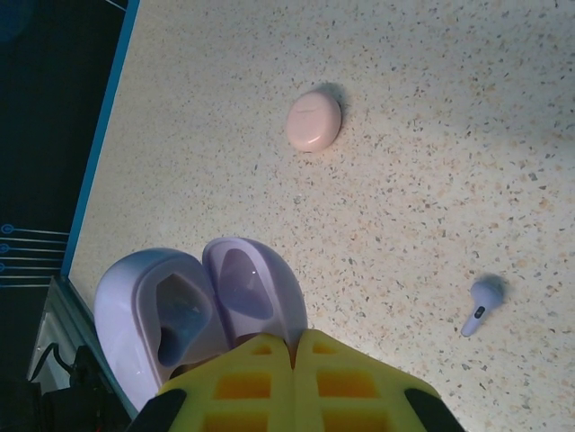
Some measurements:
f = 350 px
The closed pink case at pixel (314,121) nearer to the lens than the open lilac charging case at pixel (193,305)? (yes/no)
no
Depth reading at the surface at (270,274) in mm? Roughly is fine.
78 mm
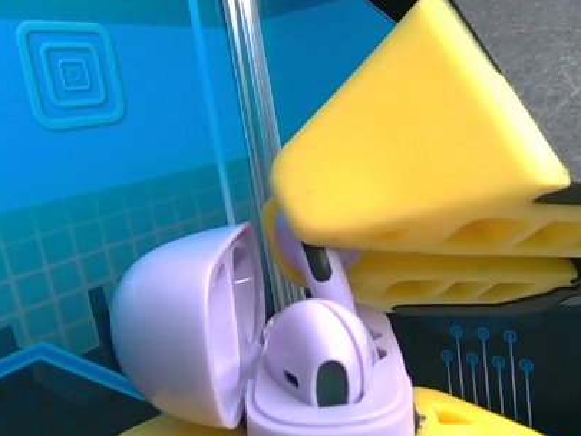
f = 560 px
The surface at (531,254) nearer to the lens than the surface at (380,39)? (yes/no)
yes
Depth reading at the surface at (456,69) in mm? Roughly is fine.
74 mm
